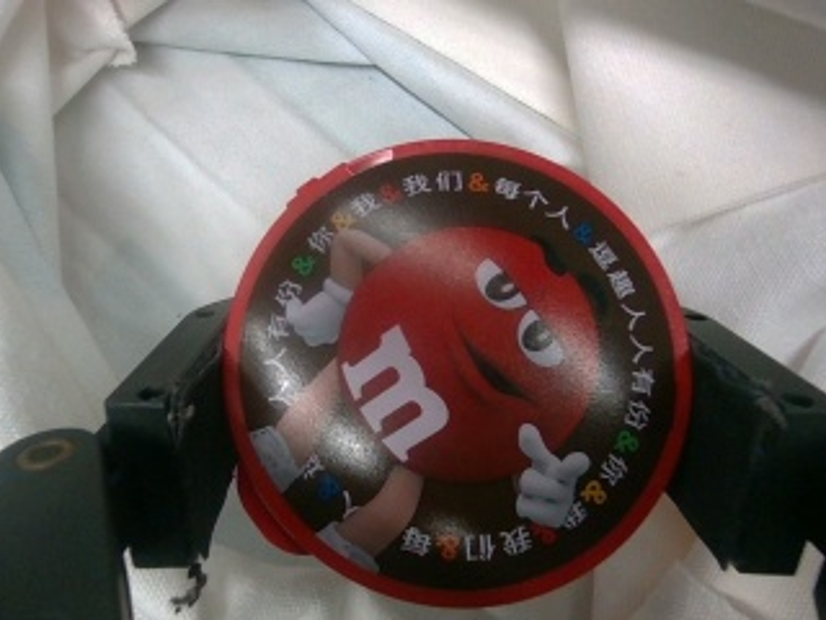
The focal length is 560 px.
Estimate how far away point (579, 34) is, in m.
0.14
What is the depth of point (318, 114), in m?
0.19
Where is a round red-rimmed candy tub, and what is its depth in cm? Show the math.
Position in the image: (458, 373)
Opposite edges: (225, 373), (687, 373)
Size in the image = 687 - 225 = 462 px
Real size ~ 6.6 cm
Distance = focal length * real size / size in the image = 560 * 6.6 / 462 = 8.0 cm
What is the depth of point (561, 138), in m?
0.17
